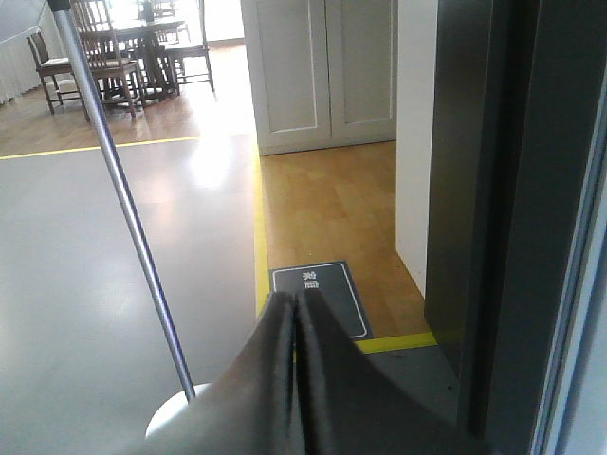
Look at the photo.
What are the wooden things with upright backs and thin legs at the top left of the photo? They are wooden chairs.
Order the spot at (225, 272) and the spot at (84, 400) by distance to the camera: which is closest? spot at (84, 400)
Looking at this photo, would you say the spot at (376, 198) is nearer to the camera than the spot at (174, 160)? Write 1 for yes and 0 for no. 1
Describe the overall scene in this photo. The photo shows an indoor space with a large grey surface in front and a wooden floor beyond it. Pale cabinet-like panels stand at the back, with wooden chairs around a table at the upper left. A tall dark upright panel is on the right, and a slanted metal pole on a white round base is on the left.
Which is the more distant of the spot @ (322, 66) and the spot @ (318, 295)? spot @ (322, 66)
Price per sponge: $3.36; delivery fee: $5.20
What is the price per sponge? $3.36
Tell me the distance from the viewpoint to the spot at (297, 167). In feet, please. 9.5
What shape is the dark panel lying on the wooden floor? It is rectangular.
